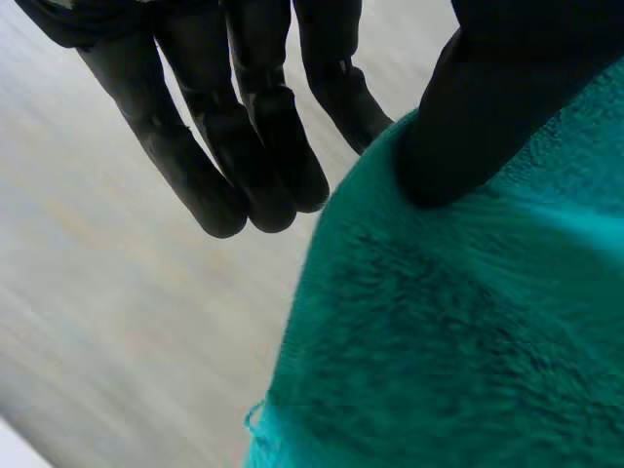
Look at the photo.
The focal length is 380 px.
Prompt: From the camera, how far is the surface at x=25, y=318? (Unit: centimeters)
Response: It's 48.7 centimeters away.

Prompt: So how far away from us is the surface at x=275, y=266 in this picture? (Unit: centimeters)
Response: Close to 55.4 centimeters.

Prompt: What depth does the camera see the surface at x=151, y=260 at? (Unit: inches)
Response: Estimated at 20.7 inches.

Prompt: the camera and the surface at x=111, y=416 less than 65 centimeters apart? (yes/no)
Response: Yes.

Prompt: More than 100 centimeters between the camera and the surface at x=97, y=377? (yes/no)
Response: No.

